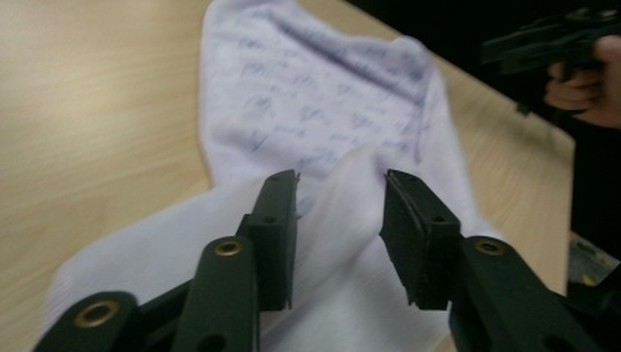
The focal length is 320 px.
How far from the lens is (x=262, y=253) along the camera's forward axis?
0.249 feet

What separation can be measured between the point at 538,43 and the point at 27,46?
1.586 ft

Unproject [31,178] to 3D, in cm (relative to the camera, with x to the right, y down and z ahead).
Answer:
(-15.5, 0.1, 17.5)

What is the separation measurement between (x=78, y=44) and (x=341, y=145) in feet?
0.79

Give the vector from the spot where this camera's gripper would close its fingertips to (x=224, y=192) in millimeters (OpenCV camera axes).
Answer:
(-64, 3, 89)

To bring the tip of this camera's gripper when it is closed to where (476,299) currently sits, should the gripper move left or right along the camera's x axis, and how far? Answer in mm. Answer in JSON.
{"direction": "right", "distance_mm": 22}

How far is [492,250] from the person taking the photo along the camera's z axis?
0.07 metres

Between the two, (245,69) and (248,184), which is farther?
(245,69)

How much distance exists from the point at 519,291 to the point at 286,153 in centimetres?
20.1

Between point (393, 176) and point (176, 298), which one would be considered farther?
point (393, 176)

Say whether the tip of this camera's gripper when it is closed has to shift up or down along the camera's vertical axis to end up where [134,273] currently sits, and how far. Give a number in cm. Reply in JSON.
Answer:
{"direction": "down", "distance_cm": 4.0}

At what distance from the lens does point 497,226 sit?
28.1 centimetres

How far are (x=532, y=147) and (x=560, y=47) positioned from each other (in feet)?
0.47

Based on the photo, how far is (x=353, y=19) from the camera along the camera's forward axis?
22.27 inches

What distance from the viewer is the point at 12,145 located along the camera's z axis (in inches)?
7.24

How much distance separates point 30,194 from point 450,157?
0.32 m

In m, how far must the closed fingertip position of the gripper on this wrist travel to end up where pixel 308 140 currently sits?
0.16

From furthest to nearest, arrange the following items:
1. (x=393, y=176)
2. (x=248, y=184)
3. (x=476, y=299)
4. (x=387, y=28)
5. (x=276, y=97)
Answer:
(x=387, y=28), (x=276, y=97), (x=248, y=184), (x=393, y=176), (x=476, y=299)

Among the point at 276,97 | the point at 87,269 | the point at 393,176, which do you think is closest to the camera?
the point at 393,176

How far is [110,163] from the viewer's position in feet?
0.65

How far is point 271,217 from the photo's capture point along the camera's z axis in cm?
7.9

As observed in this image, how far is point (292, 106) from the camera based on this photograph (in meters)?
0.29

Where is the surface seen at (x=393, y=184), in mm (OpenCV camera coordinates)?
(26, 2, 98)

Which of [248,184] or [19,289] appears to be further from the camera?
[248,184]

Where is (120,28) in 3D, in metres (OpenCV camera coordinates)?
(-0.184, -0.143, 0.305)

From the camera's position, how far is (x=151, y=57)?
288mm
